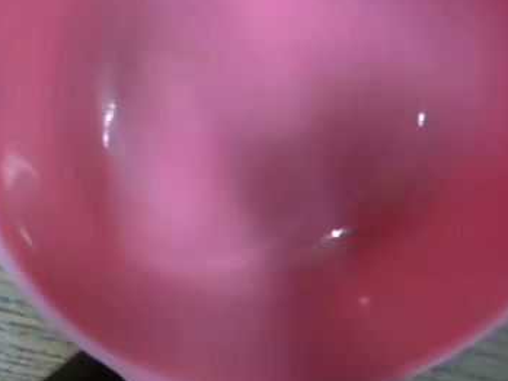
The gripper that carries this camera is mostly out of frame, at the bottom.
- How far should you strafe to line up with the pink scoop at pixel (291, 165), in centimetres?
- 1.4 centimetres right, approximately.
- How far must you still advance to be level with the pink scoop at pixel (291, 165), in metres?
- 0.013 metres forward.
